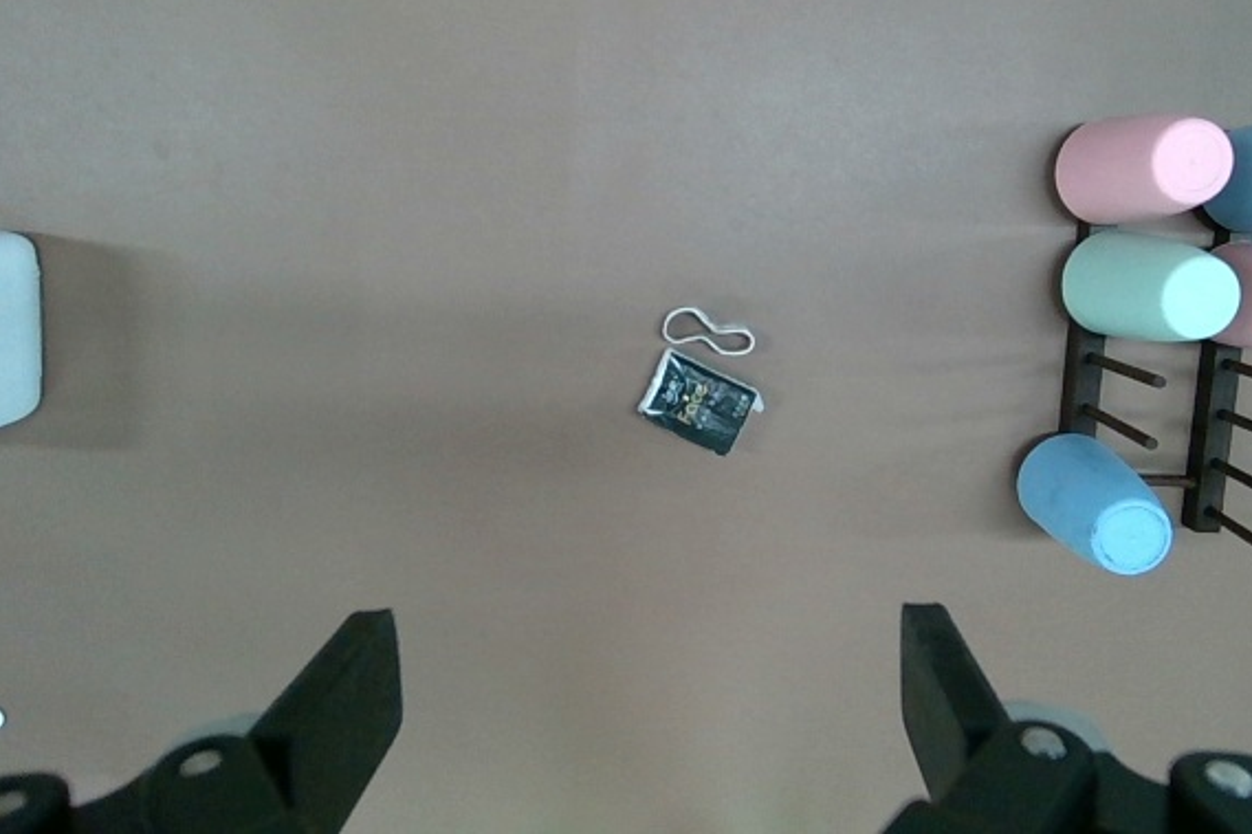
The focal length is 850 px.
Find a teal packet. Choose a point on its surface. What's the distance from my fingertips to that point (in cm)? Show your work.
Where the fingertips would meet: pixel (650, 619), depth ≈ 16.4 cm
Teal packet: pixel (694, 403), depth ≈ 63.1 cm
Forward = object depth - fingertip depth = 63.1 - 16.4 = 46.7 cm
Right of the fingertips ≈ 0.1 cm
Down from the fingertips ≈ 1.0 cm
Distance = √(forward² + right² + down²) = √(46.7² + 0.1² + 1.0²) = 46.7 cm
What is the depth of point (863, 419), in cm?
66.2
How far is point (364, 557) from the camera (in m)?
0.669
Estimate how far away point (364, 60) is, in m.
0.620
